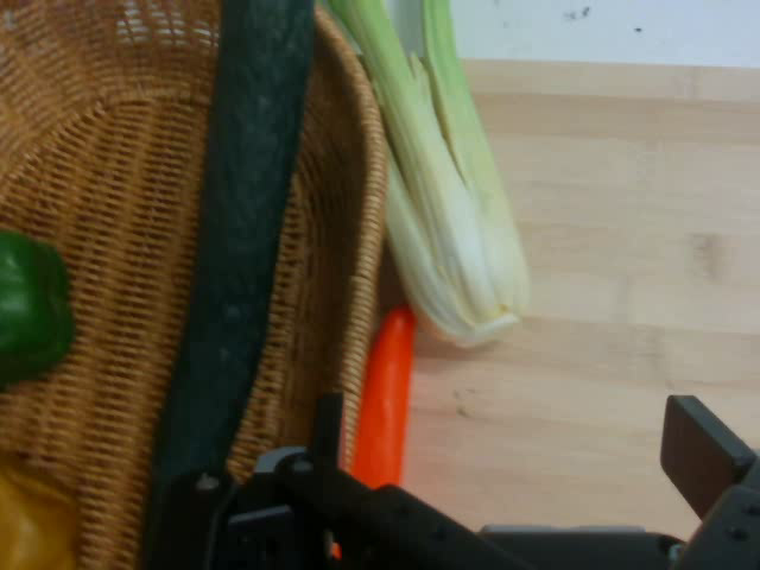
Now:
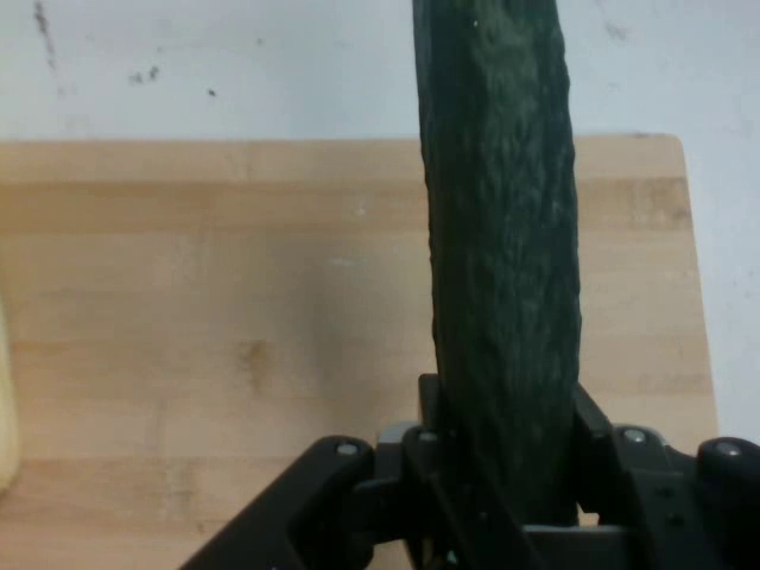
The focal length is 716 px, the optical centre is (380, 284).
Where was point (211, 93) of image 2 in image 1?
[638, 29]
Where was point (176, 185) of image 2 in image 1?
[628, 100]
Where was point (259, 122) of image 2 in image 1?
[683, 55]
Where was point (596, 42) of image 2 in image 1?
out of view
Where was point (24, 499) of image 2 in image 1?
[513, 347]
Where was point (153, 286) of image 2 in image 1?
[613, 183]
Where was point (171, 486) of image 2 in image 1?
[641, 348]
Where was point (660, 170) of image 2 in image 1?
out of view
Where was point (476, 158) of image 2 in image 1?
out of view
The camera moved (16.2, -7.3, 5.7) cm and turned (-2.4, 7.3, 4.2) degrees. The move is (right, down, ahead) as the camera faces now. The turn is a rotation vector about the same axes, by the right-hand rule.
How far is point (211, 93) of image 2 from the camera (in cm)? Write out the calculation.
Match in image 1: (638, 29)
Lens distortion: small
Corrected for the turn = (638, 29) rotated by (2.4, -7.3, -4.2) degrees = (523, -10)
Shift in x = 523 - 211 = 312 px
Pixels from centre = 523 - 380 = 143 px
Depth = (focal length * move right - pixels from centre * move ahead) / shift = (716 * 16.2 - 143 * 5.7) / 312 = (11599.2 - 815.1) / 312 = 10784.1 / 312 = 34.6 cm
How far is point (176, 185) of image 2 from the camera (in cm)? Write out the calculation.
Match in image 1: (628, 100)
Lens distortion: small
Corrected for the turn = (628, 100) rotated by (2.4, -7.3, -4.2) degrees = (517, 60)
Shift in x = 517 - 176 = 341 px
Pixels from centre = 517 - 380 = 137 px
Depth = (focal length * move right - pixels from centre * move ahead) / shift = (716 * 16.2 - 137 * 5.7) / 341 = (11599.2 - 780.9) / 341 = 10818.3 / 341 = 31.7 cm
